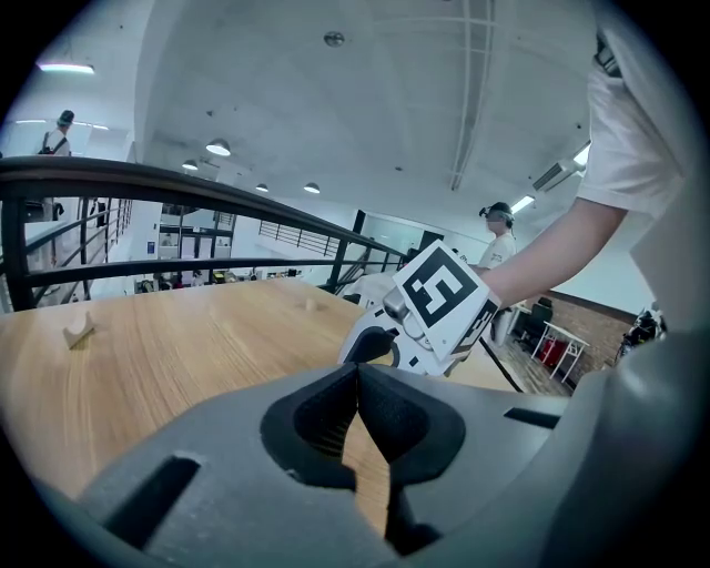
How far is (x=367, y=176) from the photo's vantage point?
4903 millimetres

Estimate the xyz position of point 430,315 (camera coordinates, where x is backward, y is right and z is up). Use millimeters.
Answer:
(-126, 62, -28)

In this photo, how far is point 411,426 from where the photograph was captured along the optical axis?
56 millimetres

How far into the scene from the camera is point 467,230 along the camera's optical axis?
431.5cm

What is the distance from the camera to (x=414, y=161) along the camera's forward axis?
3622 mm

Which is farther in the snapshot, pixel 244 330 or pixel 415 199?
pixel 415 199

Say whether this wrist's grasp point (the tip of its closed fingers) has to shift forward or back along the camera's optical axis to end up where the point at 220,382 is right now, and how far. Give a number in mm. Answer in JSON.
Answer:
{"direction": "forward", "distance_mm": 38}

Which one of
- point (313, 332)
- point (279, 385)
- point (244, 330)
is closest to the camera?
point (279, 385)

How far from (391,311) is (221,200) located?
0.53 m

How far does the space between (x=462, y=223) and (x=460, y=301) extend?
5549 millimetres

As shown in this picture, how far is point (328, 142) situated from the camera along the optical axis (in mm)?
3506

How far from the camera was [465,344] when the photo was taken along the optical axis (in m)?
0.12

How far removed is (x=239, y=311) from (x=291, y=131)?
480.3cm

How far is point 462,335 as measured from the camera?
4.13 inches

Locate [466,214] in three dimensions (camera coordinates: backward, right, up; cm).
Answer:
(-422.2, 333.8, 197.0)

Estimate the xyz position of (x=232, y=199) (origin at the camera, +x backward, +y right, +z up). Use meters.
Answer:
(-0.400, -0.357, 0.242)

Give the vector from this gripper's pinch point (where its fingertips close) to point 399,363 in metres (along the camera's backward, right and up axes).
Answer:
(-0.049, 0.040, -0.032)

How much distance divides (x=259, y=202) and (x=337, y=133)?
4.12 meters

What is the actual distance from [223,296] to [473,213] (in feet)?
18.90

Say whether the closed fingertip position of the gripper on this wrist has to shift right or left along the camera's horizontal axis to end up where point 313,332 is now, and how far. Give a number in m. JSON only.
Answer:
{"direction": "left", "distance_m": 0.089}

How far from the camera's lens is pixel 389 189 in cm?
483.2

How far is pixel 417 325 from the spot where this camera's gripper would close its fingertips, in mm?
64

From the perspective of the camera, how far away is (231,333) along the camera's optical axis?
23.4 cm

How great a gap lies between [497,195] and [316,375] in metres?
5.76

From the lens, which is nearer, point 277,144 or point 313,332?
point 313,332

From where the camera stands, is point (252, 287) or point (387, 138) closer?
point (252, 287)

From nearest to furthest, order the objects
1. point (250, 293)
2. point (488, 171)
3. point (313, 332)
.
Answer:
point (313, 332), point (250, 293), point (488, 171)
